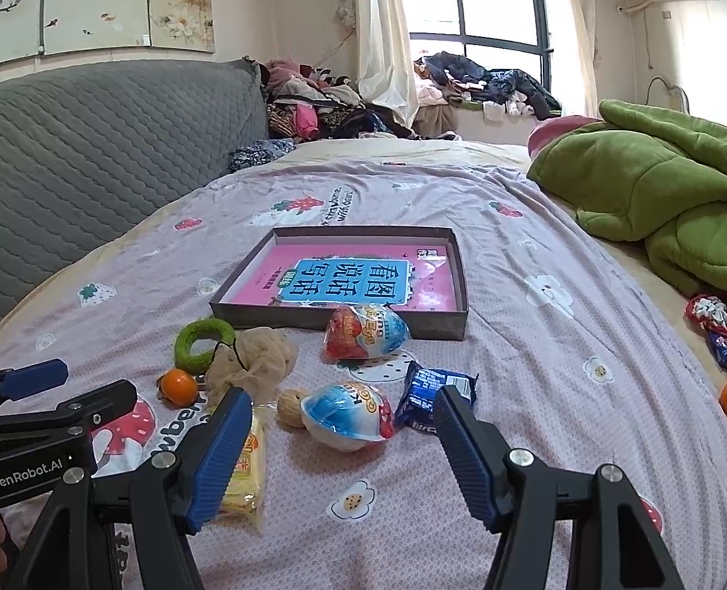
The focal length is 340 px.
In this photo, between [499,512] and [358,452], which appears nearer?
[499,512]

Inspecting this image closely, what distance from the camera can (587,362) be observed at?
11.00 inches

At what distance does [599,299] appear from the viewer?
368 mm

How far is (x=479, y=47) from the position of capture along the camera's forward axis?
8.333ft

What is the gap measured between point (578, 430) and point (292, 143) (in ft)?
5.533

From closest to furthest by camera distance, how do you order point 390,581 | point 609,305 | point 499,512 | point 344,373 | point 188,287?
point 499,512, point 390,581, point 344,373, point 609,305, point 188,287

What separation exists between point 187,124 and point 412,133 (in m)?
1.601

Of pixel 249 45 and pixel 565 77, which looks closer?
pixel 249 45

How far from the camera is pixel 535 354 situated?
30.0cm

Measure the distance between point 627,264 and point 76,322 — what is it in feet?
3.059

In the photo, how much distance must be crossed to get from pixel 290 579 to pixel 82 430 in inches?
5.87

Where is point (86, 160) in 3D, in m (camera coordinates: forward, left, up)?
(0.616, 0.741, 0.376)

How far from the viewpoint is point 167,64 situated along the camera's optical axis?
95.2cm

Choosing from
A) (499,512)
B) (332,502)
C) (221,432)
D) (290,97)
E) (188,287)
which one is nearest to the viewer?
(499,512)

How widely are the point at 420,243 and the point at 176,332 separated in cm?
38.0

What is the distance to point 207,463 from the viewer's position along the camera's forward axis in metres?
0.071

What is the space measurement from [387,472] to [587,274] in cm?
41.9

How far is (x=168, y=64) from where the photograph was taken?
953 mm

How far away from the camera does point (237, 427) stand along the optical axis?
97 mm

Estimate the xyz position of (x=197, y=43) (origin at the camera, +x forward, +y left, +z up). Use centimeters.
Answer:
(124.8, 86.3, 137.7)

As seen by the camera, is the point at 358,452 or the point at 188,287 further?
the point at 188,287

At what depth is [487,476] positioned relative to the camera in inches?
2.75

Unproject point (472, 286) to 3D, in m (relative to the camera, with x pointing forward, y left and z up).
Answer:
(0.424, -0.143, 0.011)
